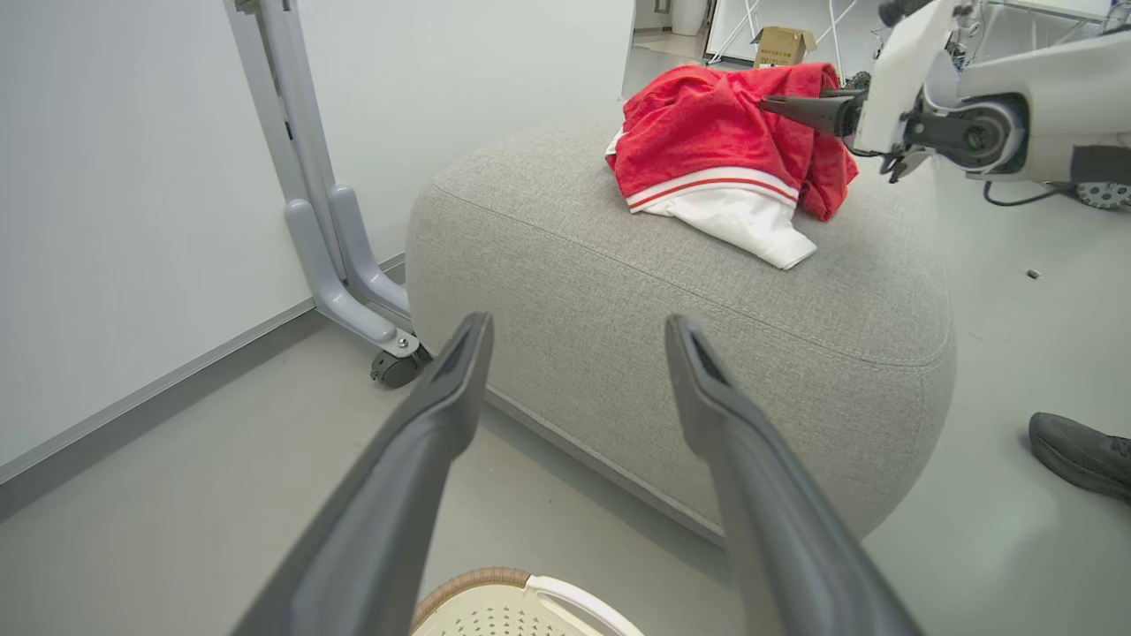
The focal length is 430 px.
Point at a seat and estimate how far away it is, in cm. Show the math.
Position in the image: (619, 292)
Edge pixels: (406, 268), (954, 382)
Span in pixels = sqrt((954 - 406)^2 + (382 - 268)^2) = 560 px
Actual span: about 52.9 cm
Depth = focal length * actual span / span in pixels = 430 * 52.9 / 560 = 40.6 cm
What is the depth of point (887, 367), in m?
0.306
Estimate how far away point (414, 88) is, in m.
0.703
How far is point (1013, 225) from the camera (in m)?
1.386
